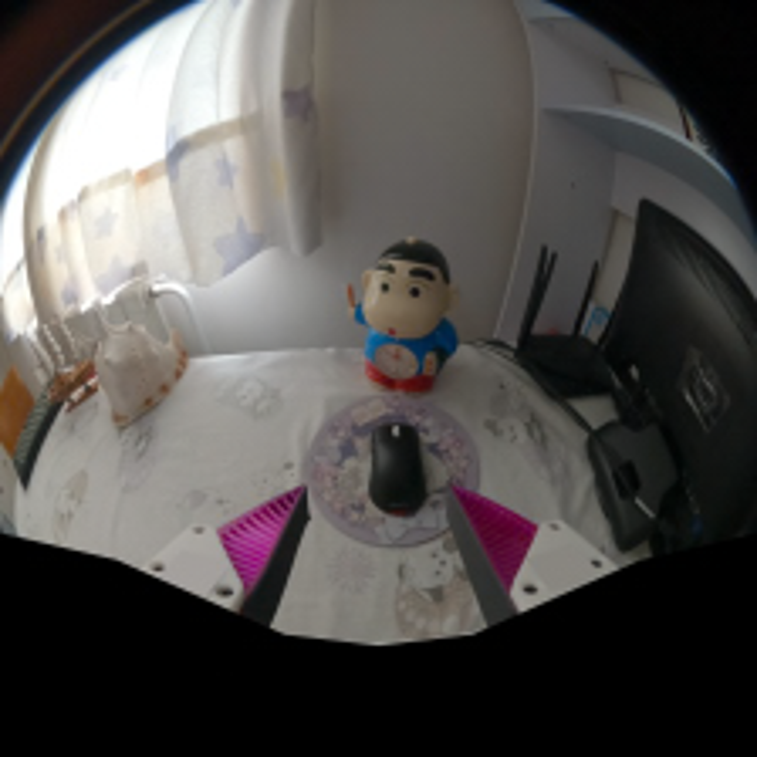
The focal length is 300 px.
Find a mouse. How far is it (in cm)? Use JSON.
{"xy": [397, 478], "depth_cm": 32.4}
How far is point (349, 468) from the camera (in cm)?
36.8
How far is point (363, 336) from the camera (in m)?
0.800
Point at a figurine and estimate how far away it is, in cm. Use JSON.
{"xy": [407, 292], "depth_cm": 33.5}
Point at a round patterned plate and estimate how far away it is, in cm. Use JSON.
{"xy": [336, 471], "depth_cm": 36.4}
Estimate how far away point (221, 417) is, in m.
0.417
